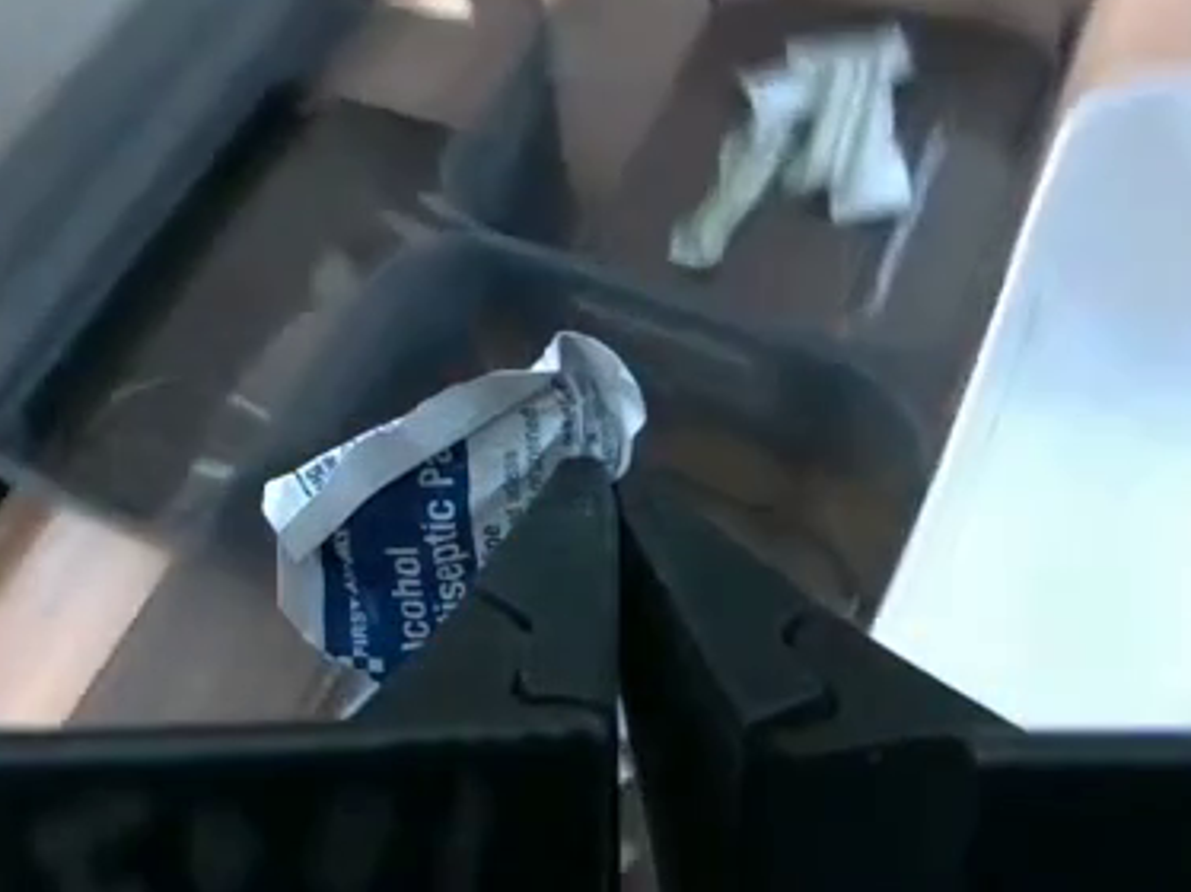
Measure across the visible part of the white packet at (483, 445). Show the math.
Real size ≈ 5.3 cm
Opposite edges: (288, 614), (601, 343)
Apparent size = √((601 − 288)² + (614 − 343)²) = 414 px
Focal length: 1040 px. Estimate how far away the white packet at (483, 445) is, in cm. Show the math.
Depth = focal length × real size ÷ apparent size = 1040 × 5.3 ÷ 414 = 13.3 cm
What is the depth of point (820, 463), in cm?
28.2
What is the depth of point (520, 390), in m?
0.132
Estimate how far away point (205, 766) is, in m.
0.035
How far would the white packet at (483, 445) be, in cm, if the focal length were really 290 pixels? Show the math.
Depth = focal length × real size ÷ apparent size = 290 × 5.3 ÷ 414 = 3.7 cm
